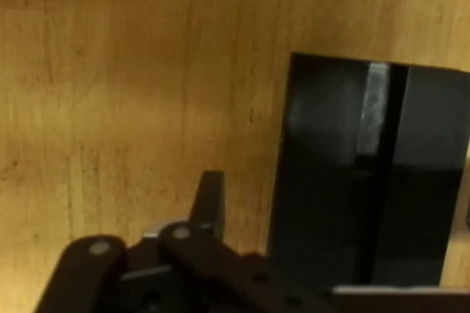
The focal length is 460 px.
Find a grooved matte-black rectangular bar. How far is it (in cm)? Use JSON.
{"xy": [377, 120], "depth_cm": 16.3}
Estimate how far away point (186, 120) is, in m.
0.168
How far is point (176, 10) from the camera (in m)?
0.160
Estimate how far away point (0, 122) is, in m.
0.166
